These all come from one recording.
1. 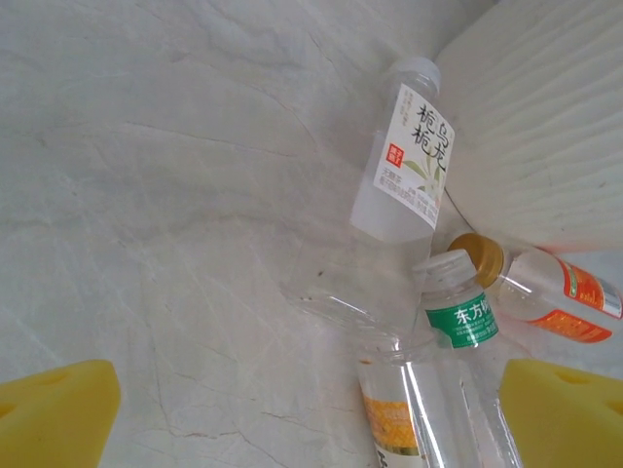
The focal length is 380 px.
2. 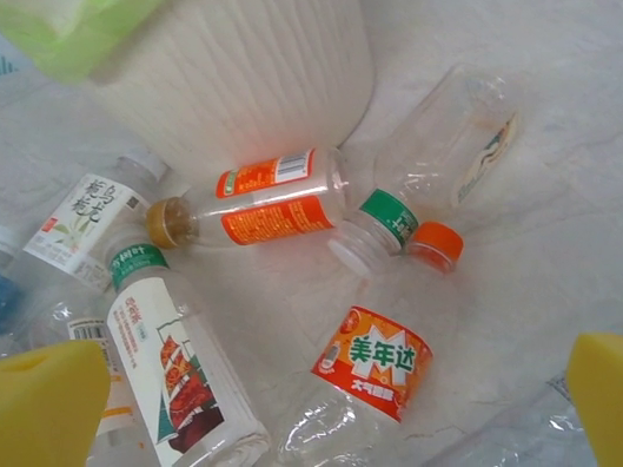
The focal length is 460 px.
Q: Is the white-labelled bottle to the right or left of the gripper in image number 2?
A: Left.
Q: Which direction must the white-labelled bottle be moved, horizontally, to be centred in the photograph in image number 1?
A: Left.
